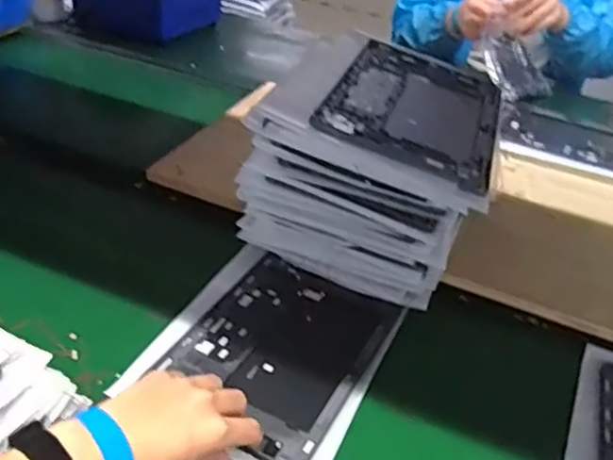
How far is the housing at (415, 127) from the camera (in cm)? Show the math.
Endpoints: (310, 115), (488, 189)
Actual span ≈ 20.7 cm
Span in pixels = √((488 − 310)² + (189 − 115)²) = 193 px
Focal length ≈ 640 px
Depth = focal length × actual span ÷ span in pixels = 640 × 20.7 ÷ 193 = 68.6 cm
